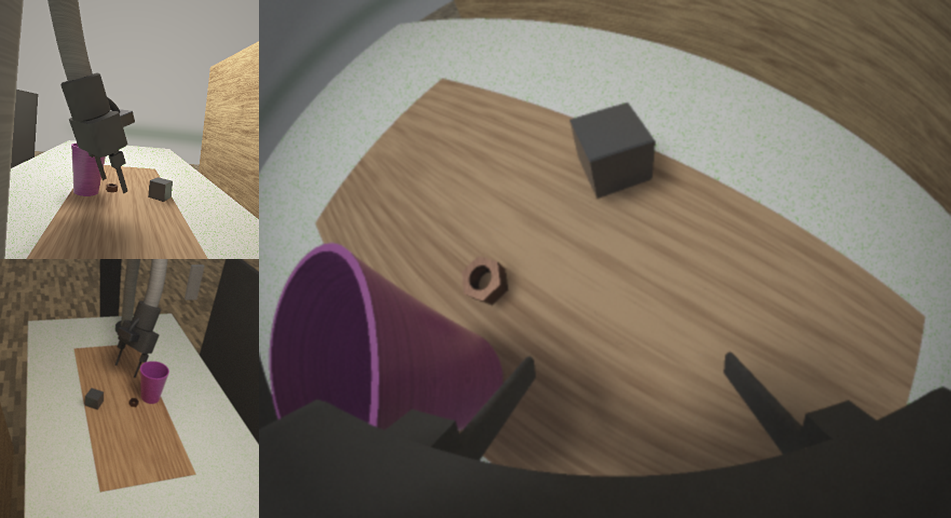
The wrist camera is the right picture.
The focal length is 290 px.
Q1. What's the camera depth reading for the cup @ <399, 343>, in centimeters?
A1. 6.9 centimeters

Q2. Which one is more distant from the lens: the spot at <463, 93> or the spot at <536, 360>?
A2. The spot at <463, 93>

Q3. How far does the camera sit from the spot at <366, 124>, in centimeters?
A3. 28.0 centimeters

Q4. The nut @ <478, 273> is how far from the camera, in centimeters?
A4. 17.6 centimeters

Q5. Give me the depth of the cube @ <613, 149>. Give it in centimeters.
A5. 15.9 centimeters

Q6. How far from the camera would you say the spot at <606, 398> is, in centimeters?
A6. 15.0 centimeters

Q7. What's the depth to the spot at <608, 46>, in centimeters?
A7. 27.4 centimeters

